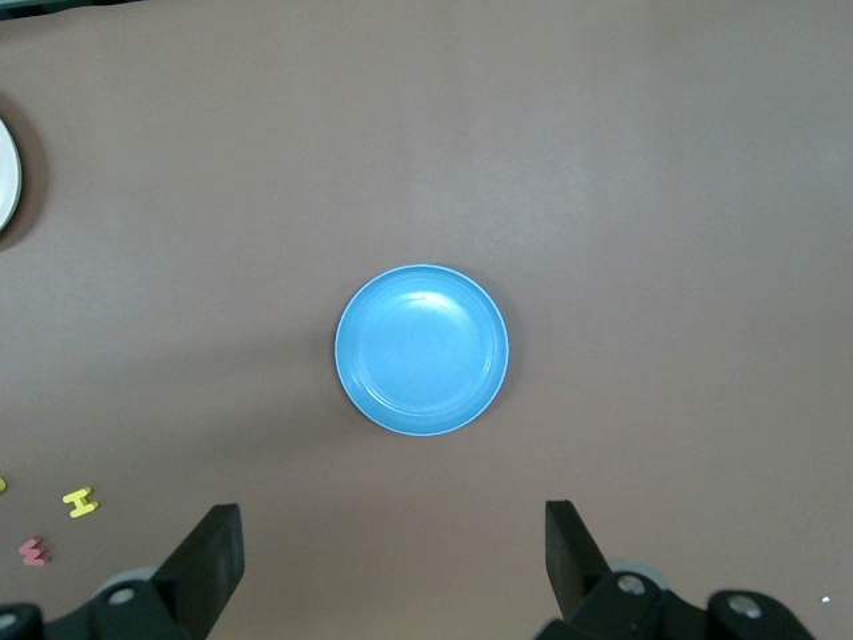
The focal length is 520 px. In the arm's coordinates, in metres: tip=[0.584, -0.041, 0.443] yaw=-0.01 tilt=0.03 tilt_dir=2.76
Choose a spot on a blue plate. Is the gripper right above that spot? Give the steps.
Blue plate: pixel (423, 352)
Where the gripper would land: (429, 334)
Offset right in the picture ≈ -0.007 m
Offset up in the picture ≈ -0.022 m
Picture right, in the arm's axes = (cos(yaw), sin(yaw)) = (cos(-0.01), sin(-0.01)) = (1.000, -0.010)
Picture up, in the arm's axes = (-sin(yaw), cos(yaw)) = (0.010, 1.000)
Move = offset right · picture right + offset up · picture up = -0.007 · (1.000, -0.010) + (-0.022) · (0.010, 1.000) = (-0.007, -0.022) m
Target = tip + move = (0.584, -0.041) + (-0.007, -0.022) = (0.577, -0.063) m
Length of the move = √((-0.007)² + (-0.022)²) = 0.023 m
Lined up (within 0.02 m)? 0.023 ≥ 0.02, so no
